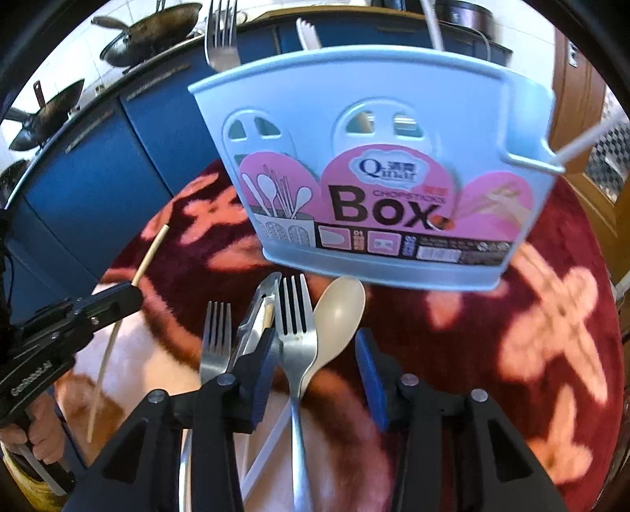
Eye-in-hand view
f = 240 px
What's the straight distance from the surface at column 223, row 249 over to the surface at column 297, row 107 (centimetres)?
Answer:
15.1 centimeters
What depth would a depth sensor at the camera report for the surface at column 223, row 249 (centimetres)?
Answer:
20.3 centimeters
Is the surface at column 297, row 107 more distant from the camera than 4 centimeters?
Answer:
yes
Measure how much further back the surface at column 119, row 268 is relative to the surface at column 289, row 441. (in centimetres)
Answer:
10.6 centimeters
